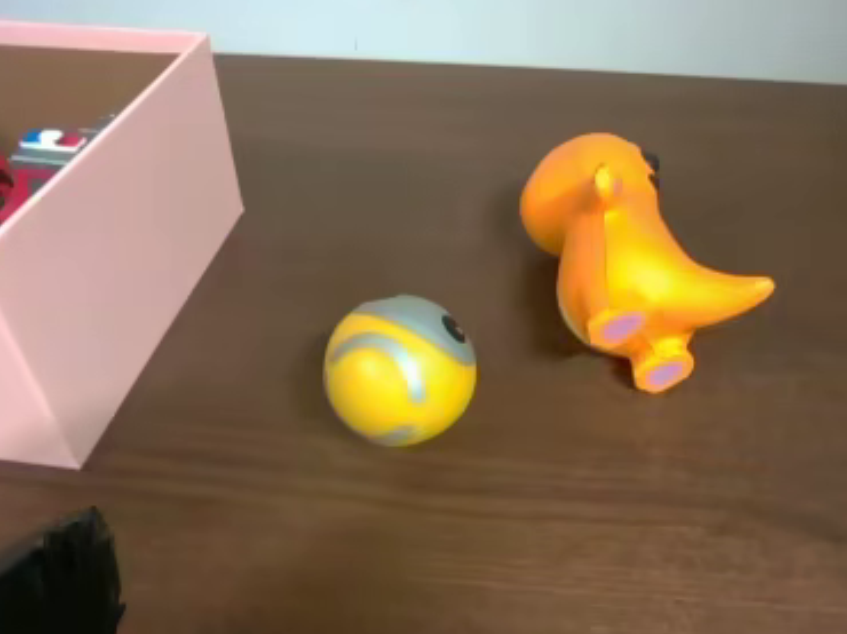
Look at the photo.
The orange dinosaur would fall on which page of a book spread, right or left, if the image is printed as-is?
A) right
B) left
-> A
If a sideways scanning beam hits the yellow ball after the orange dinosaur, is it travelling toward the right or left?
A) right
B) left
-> B
